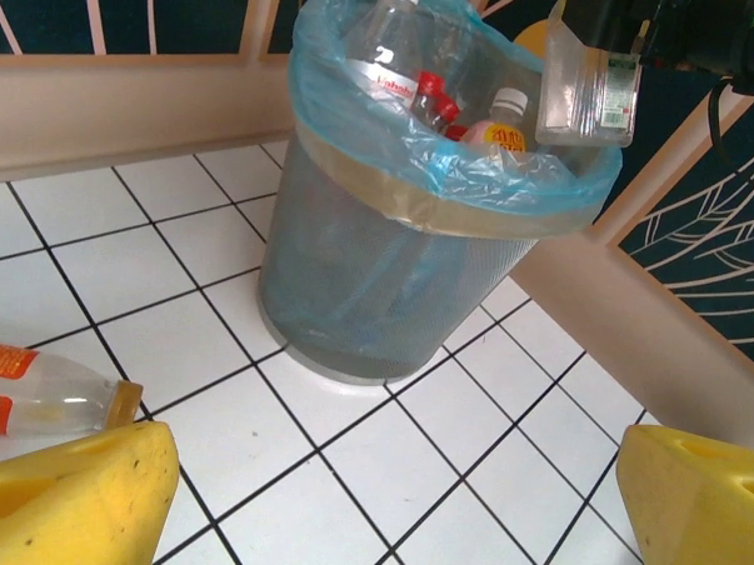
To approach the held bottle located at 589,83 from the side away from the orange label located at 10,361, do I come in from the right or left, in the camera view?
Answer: Right
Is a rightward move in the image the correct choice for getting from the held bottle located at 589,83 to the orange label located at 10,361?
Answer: No
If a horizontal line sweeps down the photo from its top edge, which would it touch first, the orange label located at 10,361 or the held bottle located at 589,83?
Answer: The held bottle
